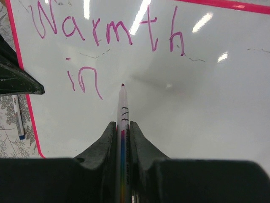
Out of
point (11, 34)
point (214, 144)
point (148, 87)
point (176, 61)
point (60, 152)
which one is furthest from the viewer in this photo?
point (11, 34)

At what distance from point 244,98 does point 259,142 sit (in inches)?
2.61

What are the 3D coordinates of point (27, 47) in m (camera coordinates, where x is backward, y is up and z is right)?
(-0.218, 0.068, -0.135)

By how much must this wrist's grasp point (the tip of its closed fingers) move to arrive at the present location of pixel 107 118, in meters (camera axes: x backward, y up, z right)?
(-0.102, -0.004, -0.028)

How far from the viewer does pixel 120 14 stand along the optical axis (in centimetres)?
18.1

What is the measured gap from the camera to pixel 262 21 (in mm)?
164

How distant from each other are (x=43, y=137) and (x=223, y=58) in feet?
0.94

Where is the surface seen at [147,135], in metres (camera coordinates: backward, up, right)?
(-0.252, -0.046, 0.017)

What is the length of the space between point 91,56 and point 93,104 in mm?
66

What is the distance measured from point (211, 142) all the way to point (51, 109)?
0.23 m

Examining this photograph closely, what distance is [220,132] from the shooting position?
22.8cm

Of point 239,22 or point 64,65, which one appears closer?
point 239,22

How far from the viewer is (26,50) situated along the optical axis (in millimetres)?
221

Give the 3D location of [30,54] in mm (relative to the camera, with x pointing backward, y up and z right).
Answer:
(-223, 59, -132)

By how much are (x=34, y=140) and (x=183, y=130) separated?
0.30m

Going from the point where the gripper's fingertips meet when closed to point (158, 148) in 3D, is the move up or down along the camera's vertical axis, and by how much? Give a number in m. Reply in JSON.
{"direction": "down", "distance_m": 0.046}

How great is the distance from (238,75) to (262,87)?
28mm

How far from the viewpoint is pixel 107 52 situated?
0.669 ft

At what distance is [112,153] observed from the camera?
8.3 cm

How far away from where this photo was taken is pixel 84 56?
0.21 meters

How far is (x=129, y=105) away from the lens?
0.763ft

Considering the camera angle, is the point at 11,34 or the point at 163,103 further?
the point at 11,34

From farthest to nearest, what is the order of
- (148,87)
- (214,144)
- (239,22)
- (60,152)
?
(60,152) → (214,144) → (148,87) → (239,22)

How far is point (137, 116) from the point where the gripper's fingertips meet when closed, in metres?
0.09

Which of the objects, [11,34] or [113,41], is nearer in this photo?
[113,41]

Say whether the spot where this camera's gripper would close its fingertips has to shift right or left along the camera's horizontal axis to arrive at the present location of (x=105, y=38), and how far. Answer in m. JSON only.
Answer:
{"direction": "left", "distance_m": 0.022}

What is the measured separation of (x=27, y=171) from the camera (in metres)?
0.03
